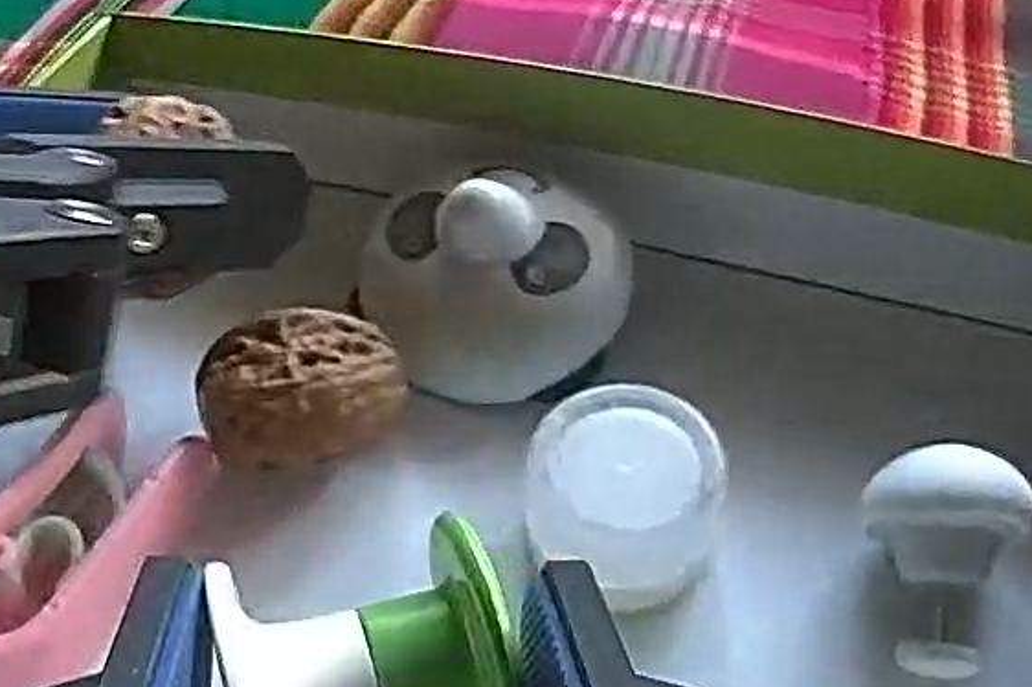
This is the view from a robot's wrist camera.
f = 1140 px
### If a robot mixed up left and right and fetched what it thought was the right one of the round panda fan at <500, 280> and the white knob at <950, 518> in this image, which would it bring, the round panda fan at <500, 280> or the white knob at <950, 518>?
the round panda fan

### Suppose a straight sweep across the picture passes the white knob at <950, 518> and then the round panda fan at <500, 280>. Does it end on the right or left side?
left

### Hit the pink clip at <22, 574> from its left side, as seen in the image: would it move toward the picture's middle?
yes

